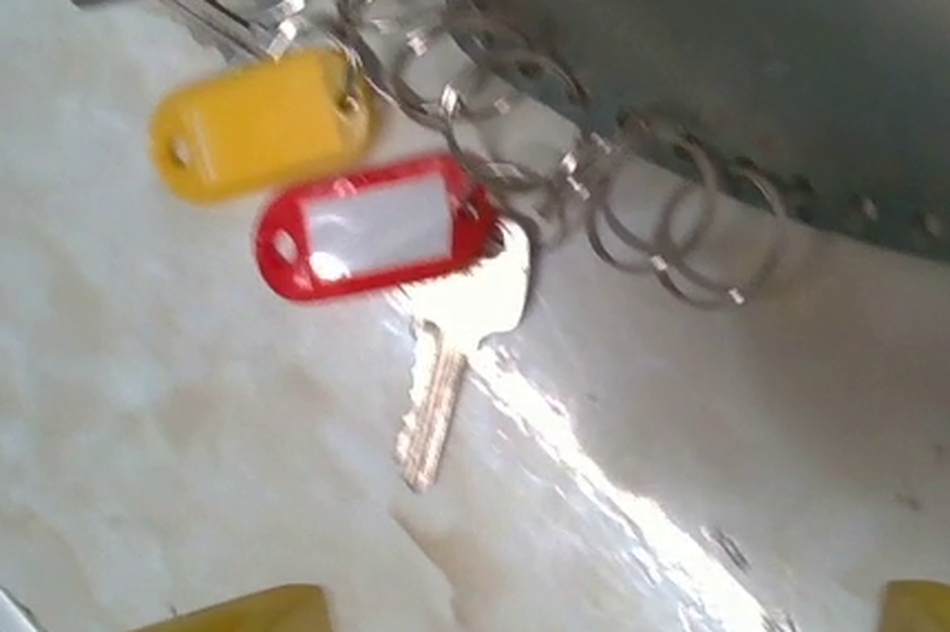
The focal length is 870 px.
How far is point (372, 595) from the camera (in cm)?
16.5
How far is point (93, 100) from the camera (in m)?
0.17
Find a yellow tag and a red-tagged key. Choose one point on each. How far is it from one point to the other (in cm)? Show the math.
Yellow tag: pixel (259, 127), depth ≈ 15.5 cm
Red-tagged key: pixel (407, 222), depth ≈ 15.3 cm
Offset across the image ≈ 3.2 cm
Depth offset = 15.5 - 15.3 = 0.2 cm
Straight-line distance = √(offset across the image² + depth offset²) = √(3.2² + 0.2²) = 3.2 cm
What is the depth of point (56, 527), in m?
0.18
